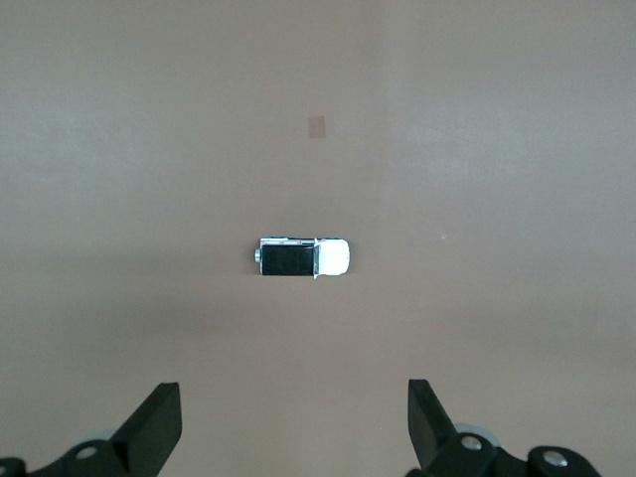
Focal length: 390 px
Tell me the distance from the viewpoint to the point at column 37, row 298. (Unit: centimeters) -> Approx. 56.1 cm.
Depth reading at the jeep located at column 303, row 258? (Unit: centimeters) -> Approx. 52.1 cm.
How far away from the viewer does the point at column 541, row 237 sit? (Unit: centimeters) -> Approx. 57.7 cm.
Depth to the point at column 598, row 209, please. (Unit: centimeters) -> Approx. 57.4 cm.
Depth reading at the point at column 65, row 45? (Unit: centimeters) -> Approx. 51.6 cm.
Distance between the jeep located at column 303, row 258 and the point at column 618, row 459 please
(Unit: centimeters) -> Approx. 62.5 cm.
